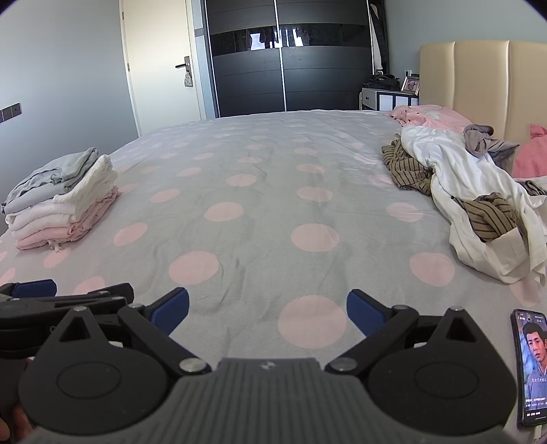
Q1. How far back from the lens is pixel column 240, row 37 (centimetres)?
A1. 202 centimetres

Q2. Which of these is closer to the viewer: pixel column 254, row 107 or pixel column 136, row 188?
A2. Pixel column 136, row 188

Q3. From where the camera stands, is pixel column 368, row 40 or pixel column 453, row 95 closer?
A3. Pixel column 453, row 95

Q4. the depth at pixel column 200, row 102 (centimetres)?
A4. 238 centimetres

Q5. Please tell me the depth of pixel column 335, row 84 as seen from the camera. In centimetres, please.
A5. 219 centimetres

